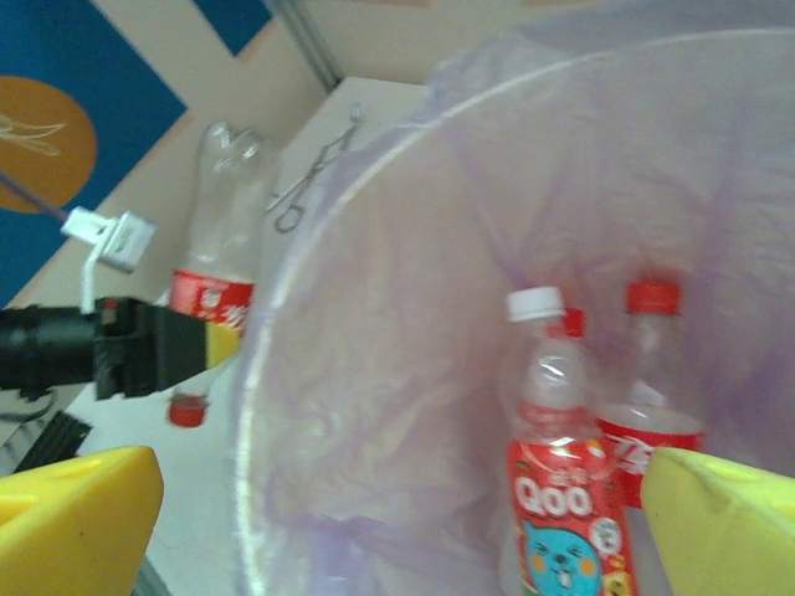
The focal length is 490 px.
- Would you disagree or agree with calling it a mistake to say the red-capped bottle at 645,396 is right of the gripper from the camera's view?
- Disagree.
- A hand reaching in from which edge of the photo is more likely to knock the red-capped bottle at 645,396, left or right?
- Right.
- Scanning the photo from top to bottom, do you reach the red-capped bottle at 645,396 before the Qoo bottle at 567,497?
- Yes.
